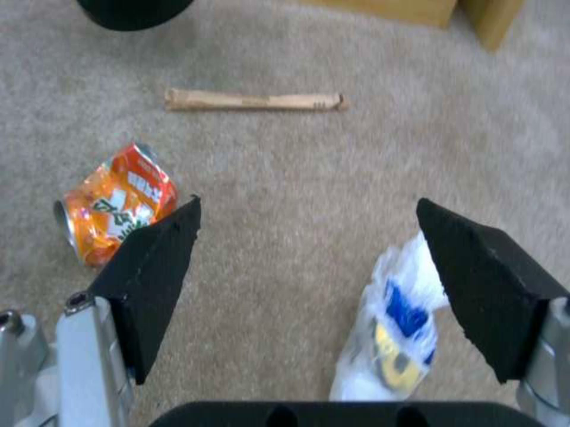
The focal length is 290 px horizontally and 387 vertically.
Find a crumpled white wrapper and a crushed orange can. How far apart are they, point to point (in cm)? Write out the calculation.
Crumpled white wrapper: at (391, 331), depth: about 23.9 cm
Crushed orange can: at (115, 201), depth: about 29.5 cm
Difference in the image plane: about 27.5 cm
Depth difference = 29.5 - 23.9 = 5.6 cm
Straight-line distance = sqrt(difference in the image plane^2 + depth difference^2) = sqrt(27.5^2 + 5.6^2) = 28.1 cm
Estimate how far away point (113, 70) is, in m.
0.431
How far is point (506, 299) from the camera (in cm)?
8.0
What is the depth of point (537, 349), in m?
0.073
